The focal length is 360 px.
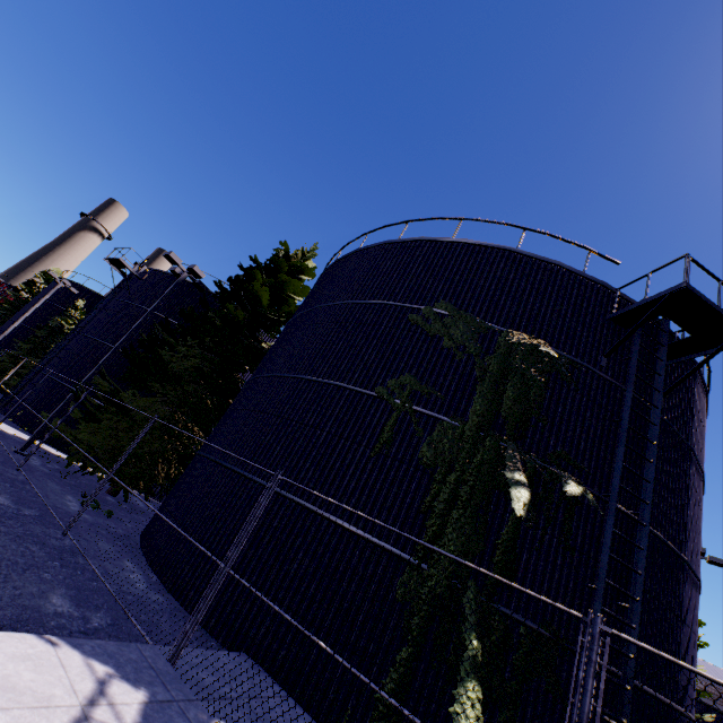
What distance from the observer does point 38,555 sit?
22.2 feet

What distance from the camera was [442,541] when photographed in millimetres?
7363

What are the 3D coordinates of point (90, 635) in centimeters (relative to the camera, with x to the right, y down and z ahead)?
(-391, 396, 523)

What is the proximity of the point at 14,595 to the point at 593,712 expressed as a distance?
9970mm

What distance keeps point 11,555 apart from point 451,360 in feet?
31.6

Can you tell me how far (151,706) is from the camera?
419 centimetres

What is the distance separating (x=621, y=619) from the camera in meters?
7.05

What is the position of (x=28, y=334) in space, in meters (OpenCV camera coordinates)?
(-32.07, -2.56, 34.84)

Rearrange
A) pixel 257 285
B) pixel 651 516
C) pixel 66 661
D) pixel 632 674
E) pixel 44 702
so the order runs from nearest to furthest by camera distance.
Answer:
pixel 44 702
pixel 66 661
pixel 632 674
pixel 651 516
pixel 257 285

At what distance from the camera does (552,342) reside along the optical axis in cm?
972

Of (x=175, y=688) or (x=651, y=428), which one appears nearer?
(x=175, y=688)

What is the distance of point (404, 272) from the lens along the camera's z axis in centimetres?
1178

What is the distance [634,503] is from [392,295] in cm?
821

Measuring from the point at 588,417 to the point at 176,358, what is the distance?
1577 cm

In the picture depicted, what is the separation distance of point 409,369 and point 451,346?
51.7 inches

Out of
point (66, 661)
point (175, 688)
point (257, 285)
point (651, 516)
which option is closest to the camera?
point (66, 661)

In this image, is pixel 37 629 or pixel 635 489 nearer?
pixel 37 629

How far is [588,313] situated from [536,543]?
6.49m

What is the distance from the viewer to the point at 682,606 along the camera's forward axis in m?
8.62

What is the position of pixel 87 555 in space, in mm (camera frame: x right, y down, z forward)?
(-5950, 4208, 7852)

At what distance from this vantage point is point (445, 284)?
35.9 ft

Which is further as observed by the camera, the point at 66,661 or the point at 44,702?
the point at 66,661

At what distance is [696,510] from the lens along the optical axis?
10188 mm
